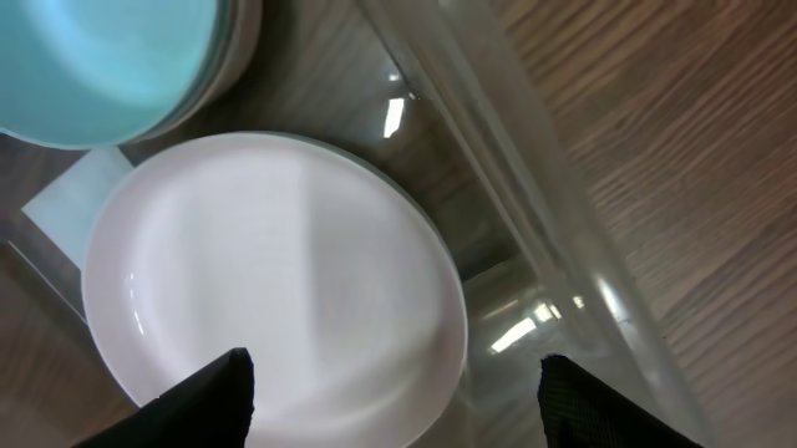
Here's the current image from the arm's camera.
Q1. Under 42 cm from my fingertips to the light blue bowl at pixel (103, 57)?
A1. yes

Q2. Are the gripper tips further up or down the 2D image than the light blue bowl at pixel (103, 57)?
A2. down

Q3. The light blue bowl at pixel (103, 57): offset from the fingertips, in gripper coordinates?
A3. 12.7 cm left, 6.1 cm up, 11.5 cm forward

